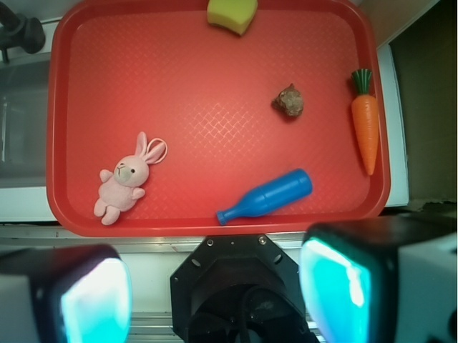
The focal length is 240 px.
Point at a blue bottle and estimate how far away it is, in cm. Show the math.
Pixel: (266, 196)
Opposite edges: (218, 221), (310, 178)
Span in the image = sqrt((310 - 218)^2 + (221 - 178)^2) = 102 px
Real span ≈ 10.8 cm
Distance from the camera = focal length * real span / span in the image = 240 * 10.8 / 102 = 25.4 cm
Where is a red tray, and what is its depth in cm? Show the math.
Pixel: (61, 128)
Opposite edges: (48, 118), (385, 118)
Span in the image = 385 - 48 = 337 px
Real span ≈ 40.7 cm
Distance from the camera = focal length * real span / span in the image = 240 * 40.7 / 337 = 29.0 cm
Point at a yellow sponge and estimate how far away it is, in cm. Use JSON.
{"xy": [232, 14], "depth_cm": 27.5}
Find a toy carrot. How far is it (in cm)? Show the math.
Pixel: (365, 130)
Opposite edges: (364, 68), (364, 167)
Span in the image = 167 - 68 = 99 px
Real span ≈ 11.9 cm
Distance from the camera = focal length * real span / span in the image = 240 * 11.9 / 99 = 28.8 cm
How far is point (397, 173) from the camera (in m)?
0.292
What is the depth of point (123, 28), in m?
0.294
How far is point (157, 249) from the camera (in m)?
0.278
